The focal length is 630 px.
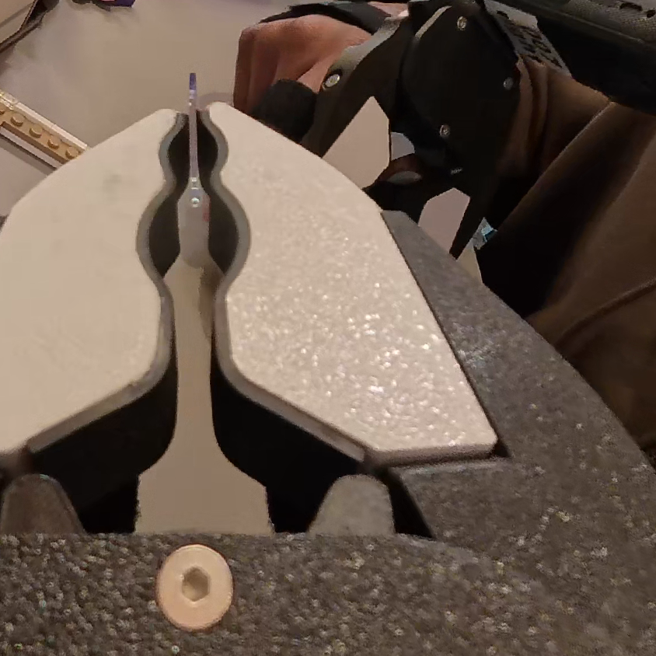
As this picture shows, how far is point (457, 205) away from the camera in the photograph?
278 mm

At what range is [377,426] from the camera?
0.073 metres

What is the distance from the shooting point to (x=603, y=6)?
0.661ft

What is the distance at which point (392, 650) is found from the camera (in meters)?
0.056

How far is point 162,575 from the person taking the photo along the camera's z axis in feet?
0.184

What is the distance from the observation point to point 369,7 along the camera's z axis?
0.860 feet

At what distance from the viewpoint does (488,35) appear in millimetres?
251
